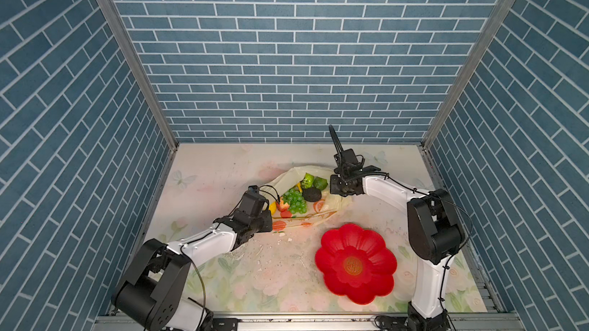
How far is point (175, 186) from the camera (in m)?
1.082
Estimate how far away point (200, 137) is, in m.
1.249
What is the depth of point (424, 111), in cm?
115.4
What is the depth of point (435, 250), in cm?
53.0
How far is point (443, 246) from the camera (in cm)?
53.5
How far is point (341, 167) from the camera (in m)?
0.816
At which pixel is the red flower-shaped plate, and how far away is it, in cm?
(355, 262), 88.0 cm
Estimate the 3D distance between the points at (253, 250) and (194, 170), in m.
0.449
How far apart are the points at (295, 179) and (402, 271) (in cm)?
46.6
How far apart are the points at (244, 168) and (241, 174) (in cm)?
3.8
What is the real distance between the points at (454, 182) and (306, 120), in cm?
66.0
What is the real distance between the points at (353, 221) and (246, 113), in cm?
62.1
